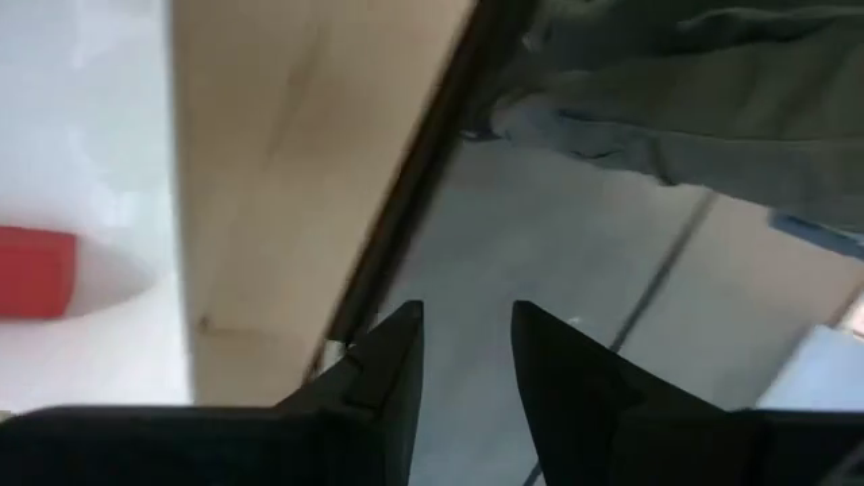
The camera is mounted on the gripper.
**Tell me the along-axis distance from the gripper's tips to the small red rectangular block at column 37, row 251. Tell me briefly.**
Approximately 0.027 metres.

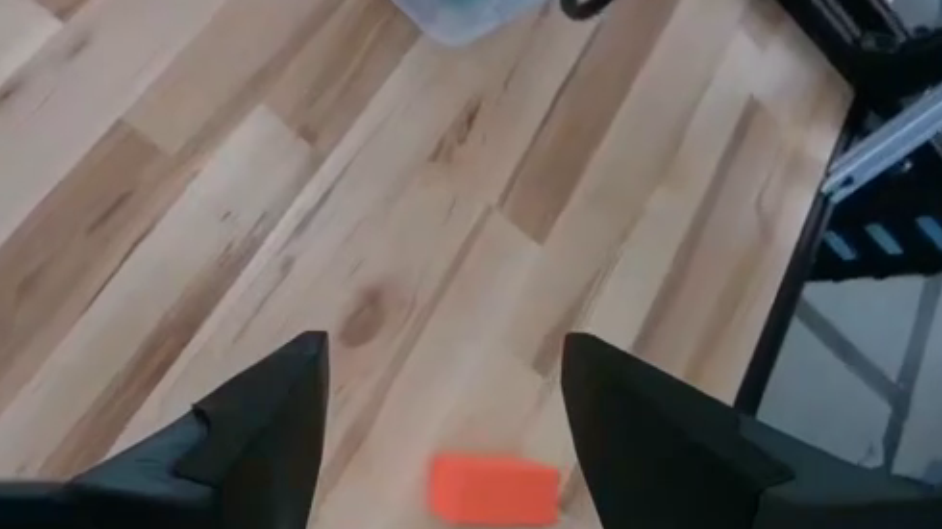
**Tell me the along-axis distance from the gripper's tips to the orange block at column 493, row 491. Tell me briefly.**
Approximately 0.156 metres.

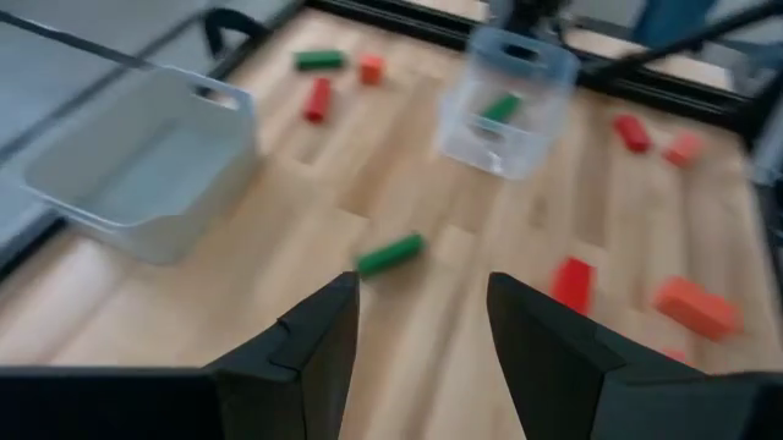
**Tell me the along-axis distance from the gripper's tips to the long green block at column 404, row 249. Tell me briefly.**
Approximately 0.264 metres.

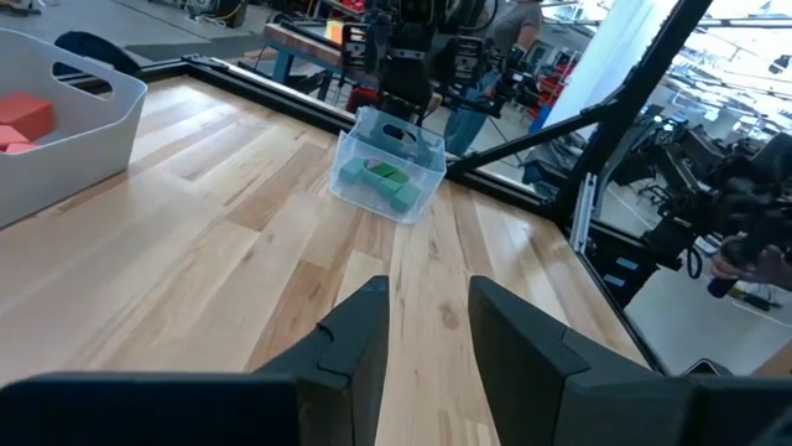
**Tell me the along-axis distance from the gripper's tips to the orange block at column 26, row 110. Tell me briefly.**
Approximately 0.264 metres.

